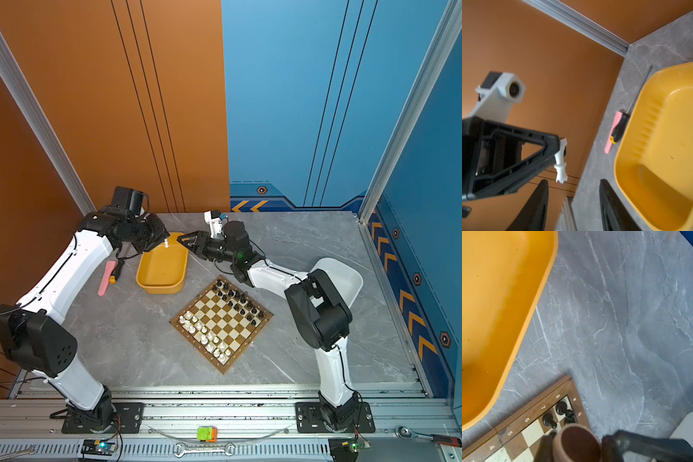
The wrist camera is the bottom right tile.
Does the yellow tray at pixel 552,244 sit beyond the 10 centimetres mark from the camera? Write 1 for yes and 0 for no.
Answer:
1
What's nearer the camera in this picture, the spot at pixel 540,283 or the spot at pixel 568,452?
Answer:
The spot at pixel 568,452.
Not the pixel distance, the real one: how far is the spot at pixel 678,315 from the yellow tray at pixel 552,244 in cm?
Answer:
36.2 centimetres.
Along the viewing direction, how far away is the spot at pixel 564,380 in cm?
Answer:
36.3 centimetres.
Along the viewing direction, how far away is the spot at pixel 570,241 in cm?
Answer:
34.2 centimetres.
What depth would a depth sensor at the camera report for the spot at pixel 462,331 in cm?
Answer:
28.0 centimetres.
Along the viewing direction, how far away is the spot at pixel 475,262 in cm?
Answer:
27.4 centimetres.
